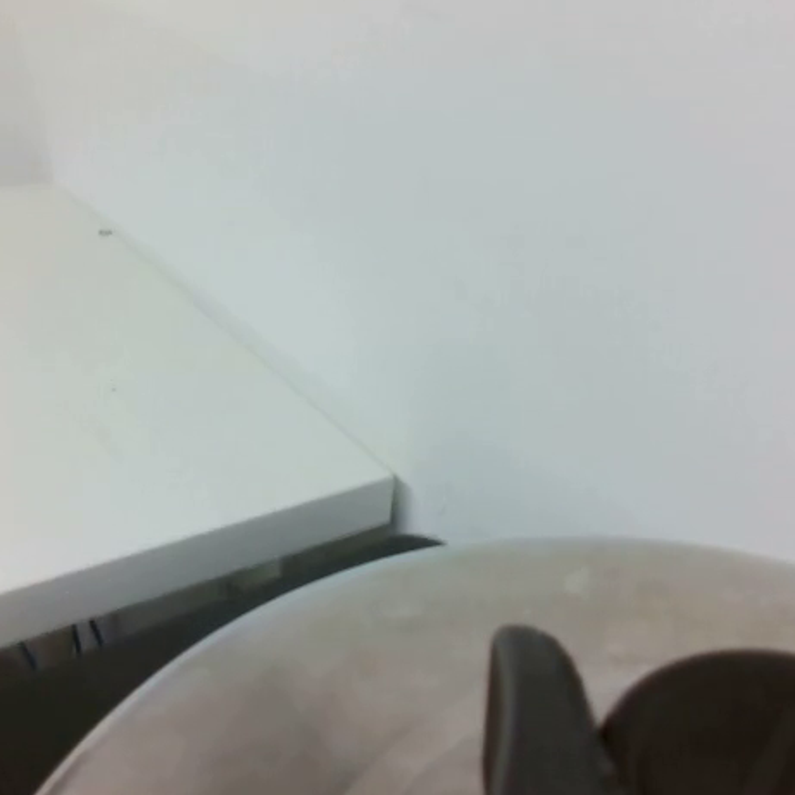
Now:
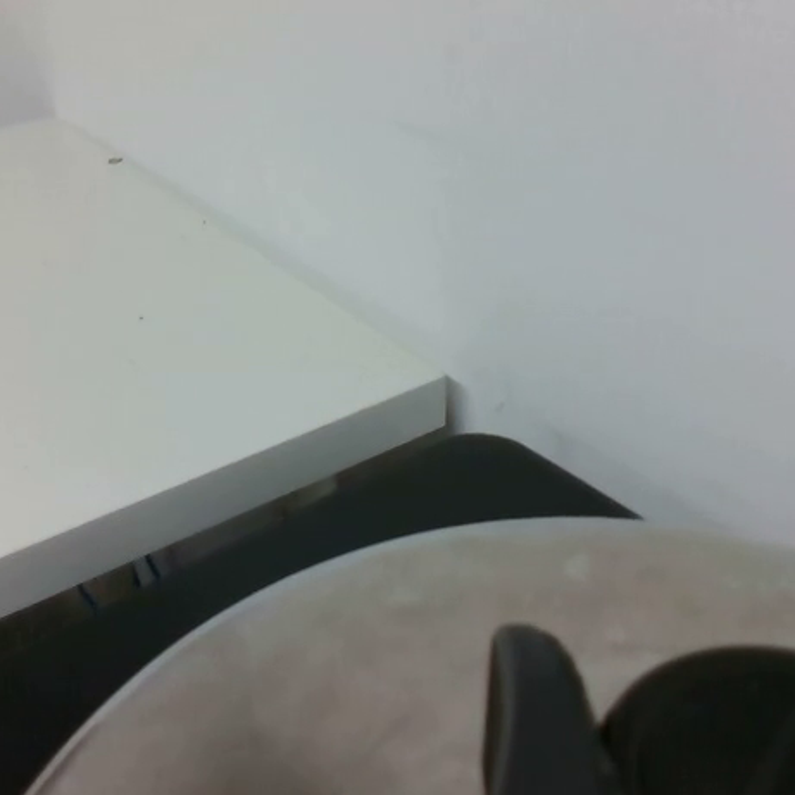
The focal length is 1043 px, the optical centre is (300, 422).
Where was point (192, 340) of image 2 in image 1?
[160, 414]
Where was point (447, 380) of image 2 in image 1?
[395, 479]
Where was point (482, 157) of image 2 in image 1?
[447, 280]
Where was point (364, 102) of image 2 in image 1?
[345, 215]
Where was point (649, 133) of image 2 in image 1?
[596, 282]
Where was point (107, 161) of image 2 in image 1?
[98, 232]
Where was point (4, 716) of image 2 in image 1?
out of view
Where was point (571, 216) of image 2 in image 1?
[522, 345]
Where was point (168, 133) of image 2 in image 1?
[158, 214]
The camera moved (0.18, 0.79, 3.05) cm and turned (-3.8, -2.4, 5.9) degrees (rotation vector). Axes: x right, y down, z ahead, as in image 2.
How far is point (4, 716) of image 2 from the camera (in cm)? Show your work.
In image 1: out of view, so can't triangulate
Estimated depth: about 38.3 cm
